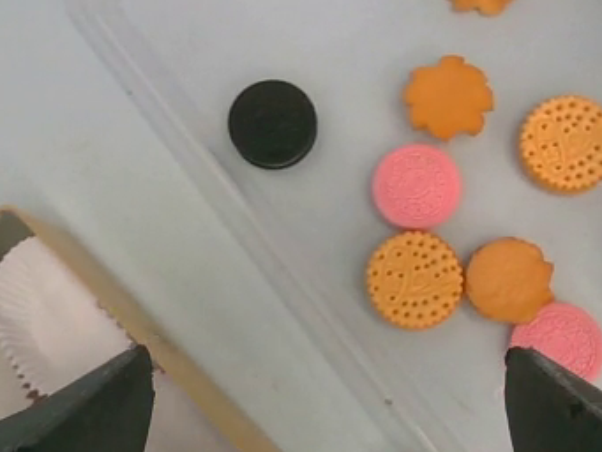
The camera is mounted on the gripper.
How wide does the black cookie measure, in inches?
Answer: 2 in.
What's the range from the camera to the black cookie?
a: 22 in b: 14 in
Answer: b
